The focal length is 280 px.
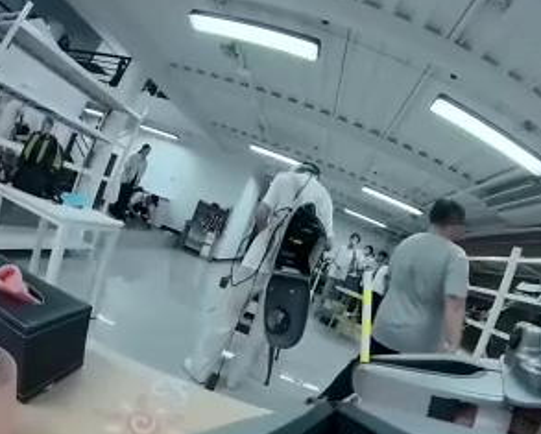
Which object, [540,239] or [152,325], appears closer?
[152,325]

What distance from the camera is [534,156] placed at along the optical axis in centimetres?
176.1

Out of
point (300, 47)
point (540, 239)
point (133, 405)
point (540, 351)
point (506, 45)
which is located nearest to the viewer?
point (540, 351)

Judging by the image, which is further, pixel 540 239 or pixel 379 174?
pixel 379 174

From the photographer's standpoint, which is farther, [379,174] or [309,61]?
[379,174]

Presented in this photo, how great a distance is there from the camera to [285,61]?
3.091 metres

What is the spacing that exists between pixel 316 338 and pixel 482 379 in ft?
11.568

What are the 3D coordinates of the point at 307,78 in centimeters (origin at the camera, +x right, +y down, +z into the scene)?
(38.9, -165.2, 323.4)

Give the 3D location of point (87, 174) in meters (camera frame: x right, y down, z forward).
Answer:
(-2.166, -0.559, 3.192)

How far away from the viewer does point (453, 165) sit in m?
3.401

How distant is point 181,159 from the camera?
538.1 cm

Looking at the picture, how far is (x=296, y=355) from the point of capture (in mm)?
2555

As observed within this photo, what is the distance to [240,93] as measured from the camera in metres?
4.065

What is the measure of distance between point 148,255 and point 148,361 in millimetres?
3037

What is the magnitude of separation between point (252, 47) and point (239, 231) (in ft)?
9.534

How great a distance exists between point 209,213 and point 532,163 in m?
4.665

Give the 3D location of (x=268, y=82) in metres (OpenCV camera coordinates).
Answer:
(-0.062, -1.784, 3.668)

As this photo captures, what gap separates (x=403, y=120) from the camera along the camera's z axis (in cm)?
309.9

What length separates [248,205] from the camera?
5001 mm

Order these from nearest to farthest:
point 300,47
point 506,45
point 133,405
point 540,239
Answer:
point 133,405 < point 506,45 < point 300,47 < point 540,239

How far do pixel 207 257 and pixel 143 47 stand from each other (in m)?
3.396

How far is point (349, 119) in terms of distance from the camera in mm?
3695

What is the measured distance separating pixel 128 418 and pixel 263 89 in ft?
13.744
